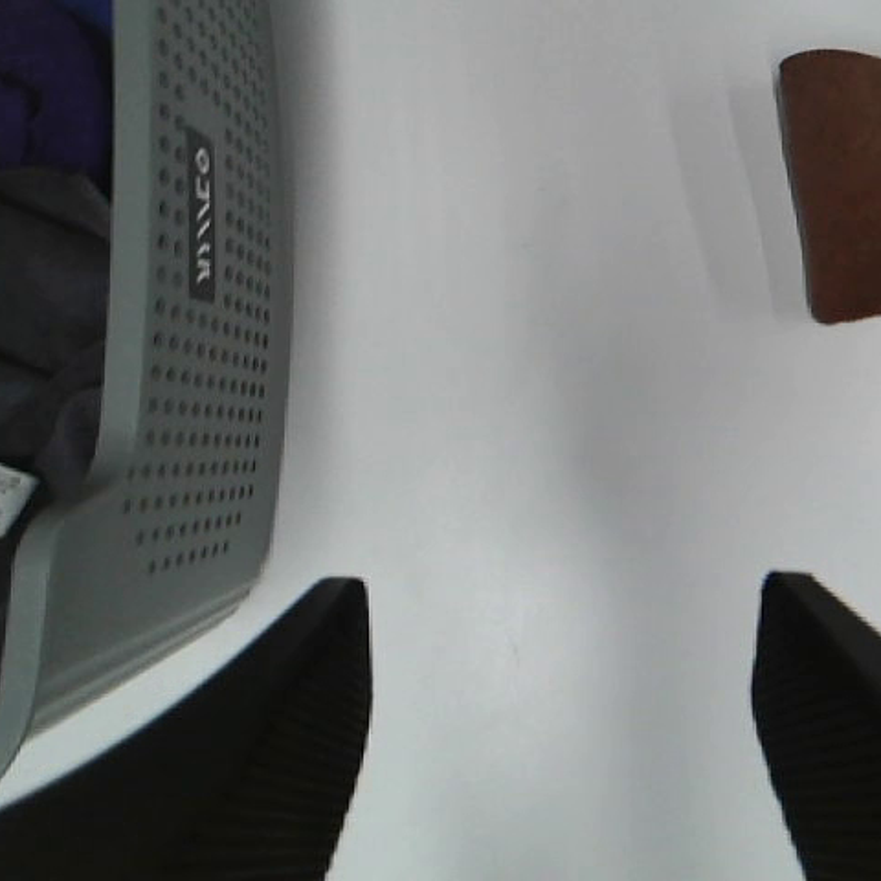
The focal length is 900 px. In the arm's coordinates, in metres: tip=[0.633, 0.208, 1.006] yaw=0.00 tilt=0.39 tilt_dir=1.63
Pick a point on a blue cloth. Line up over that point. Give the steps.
Blue cloth: at (43, 78)
Where the gripper would land: (562, 487)
Offset right in the image ≈ -0.217 m
Offset up in the image ≈ 0.168 m
Image right, in the arm's axes = (cos(yaw), sin(yaw)) = (cos(0.00), sin(0.00)) = (1.000, 0.000)
Image up, in the arm's axes = (-sin(yaw), cos(yaw)) = (0.000, 1.000)
Move = offset right × image right + offset up × image up = -0.217 × (1.000, 0.000) + 0.168 × (0.000, 1.000) = (-0.217, 0.168) m
Target = tip + move = (0.633, 0.208) + (-0.217, 0.168) = (0.416, 0.376) m
Length of the move = √((-0.217)² + 0.168²) = 0.274 m
Lined up before the move (within 0.02 m)? 0.274 ≥ 0.02, so no
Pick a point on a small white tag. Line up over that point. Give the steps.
Small white tag: at (2, 487)
Where the gripper would land: (562, 487)
Offset right in the image ≈ -0.230 m
Offset up in the image ≈ -0.001 m
Image right, in the arm's axes = (cos(yaw), sin(yaw)) = (cos(0.00), sin(0.00)) = (1.000, 0.000)
Image up, in the arm's axes = (-sin(yaw), cos(yaw)) = (0.000, 1.000)
Move = offset right × image right + offset up × image up = -0.230 × (1.000, 0.000) + (-0.001) × (0.000, 1.000) = (-0.230, -0.001) m
Target = tip + move = (0.633, 0.208) + (-0.230, -0.001) = (0.403, 0.207) m
Length of the move = √((-0.230)² + (-0.001)²) = 0.230 m
Lined up before the move (within 0.02 m)? 0.230 ≥ 0.02, so no
